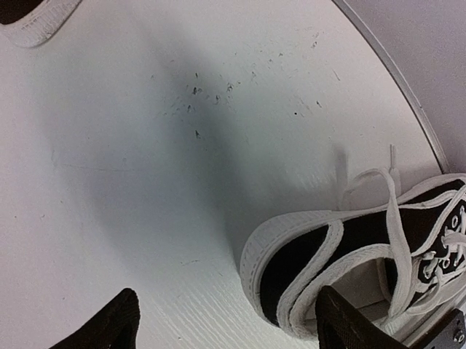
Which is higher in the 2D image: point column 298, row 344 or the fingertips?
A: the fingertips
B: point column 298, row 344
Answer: A: the fingertips
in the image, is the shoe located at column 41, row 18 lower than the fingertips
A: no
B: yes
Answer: A: no
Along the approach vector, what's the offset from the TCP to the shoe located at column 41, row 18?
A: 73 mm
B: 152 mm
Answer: B: 152 mm
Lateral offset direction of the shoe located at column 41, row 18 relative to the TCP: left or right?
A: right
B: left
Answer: B: left
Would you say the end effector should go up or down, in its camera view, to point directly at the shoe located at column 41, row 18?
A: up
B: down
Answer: A: up
